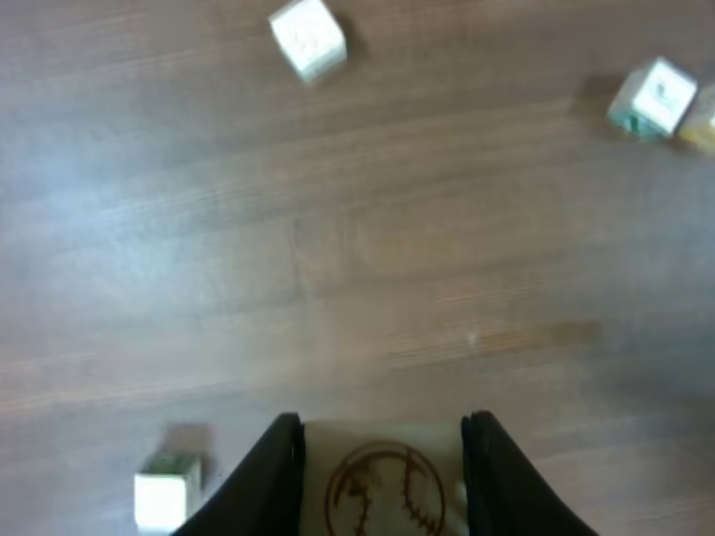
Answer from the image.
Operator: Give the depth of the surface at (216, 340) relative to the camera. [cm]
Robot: About 31 cm.
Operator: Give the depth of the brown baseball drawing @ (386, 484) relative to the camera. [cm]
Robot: About 8 cm.
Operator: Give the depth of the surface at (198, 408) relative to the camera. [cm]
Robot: About 32 cm.
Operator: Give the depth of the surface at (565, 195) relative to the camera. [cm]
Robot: About 30 cm.
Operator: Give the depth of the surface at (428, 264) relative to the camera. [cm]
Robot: About 30 cm.
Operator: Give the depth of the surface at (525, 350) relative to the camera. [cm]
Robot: About 31 cm.
